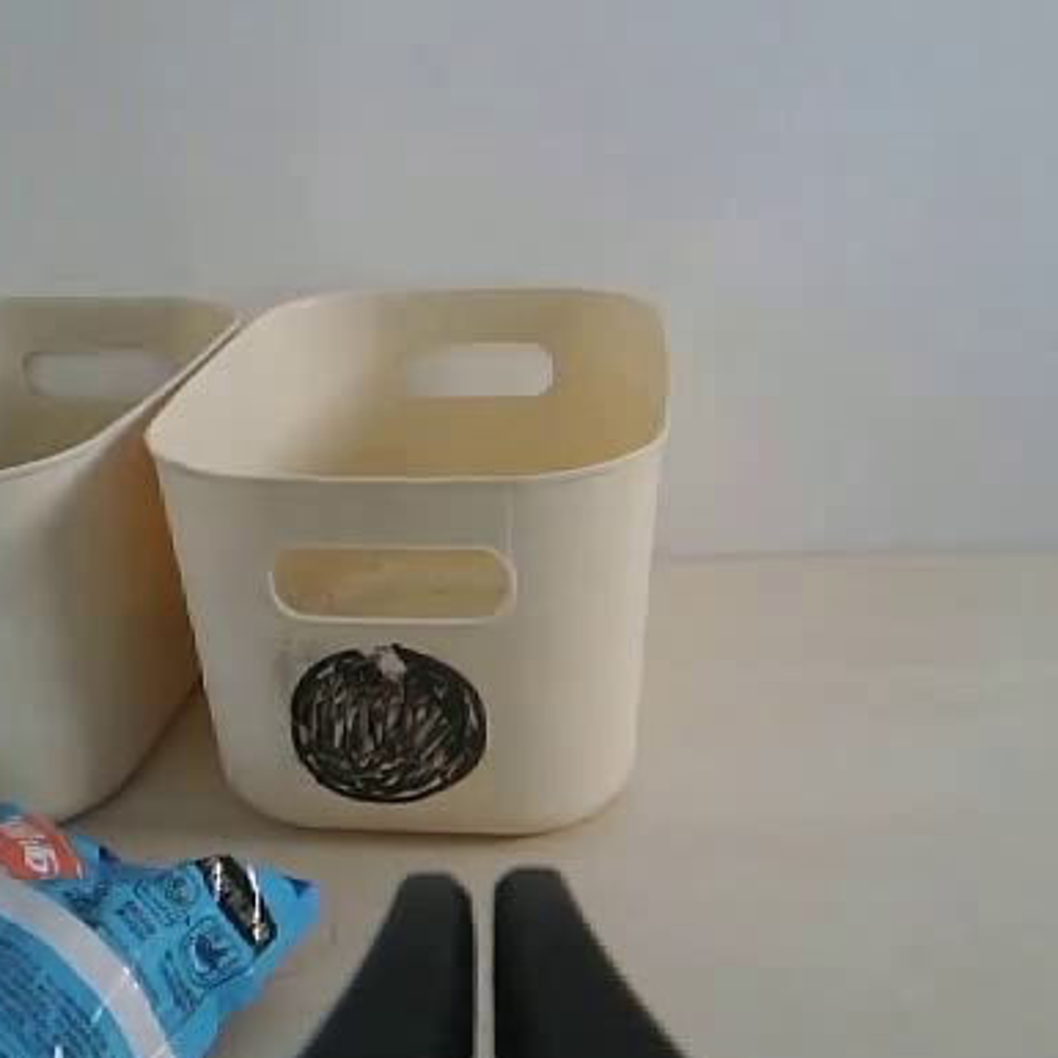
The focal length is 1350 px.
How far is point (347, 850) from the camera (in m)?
0.487
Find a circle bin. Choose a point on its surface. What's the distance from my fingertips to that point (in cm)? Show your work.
Where the fingertips would meet: at (484, 961), depth ≈ 12.0 cm
Circle bin: at (375, 487), depth ≈ 41.1 cm
Forward = object depth - fingertip depth = 41.1 - 12.0 = 29.1 cm
Right of the fingertips ≈ -3.5 cm
Down from the fingertips ≈ -6.7 cm
Total distance = √(forward² + right² + down²) = √(29.1² + (-3.5)² + (-6.7)²) = 30.1 cm
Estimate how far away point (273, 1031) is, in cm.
40.8
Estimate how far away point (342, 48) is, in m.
0.585
